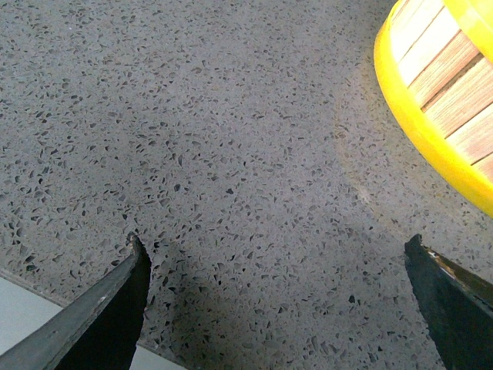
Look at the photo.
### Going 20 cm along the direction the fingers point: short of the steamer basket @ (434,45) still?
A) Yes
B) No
B

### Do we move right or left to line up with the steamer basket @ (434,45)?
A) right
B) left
A

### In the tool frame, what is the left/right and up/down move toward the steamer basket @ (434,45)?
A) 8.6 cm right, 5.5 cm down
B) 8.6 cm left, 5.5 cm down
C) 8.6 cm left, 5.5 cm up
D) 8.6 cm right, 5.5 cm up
D

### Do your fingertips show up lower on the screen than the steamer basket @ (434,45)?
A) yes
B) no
A

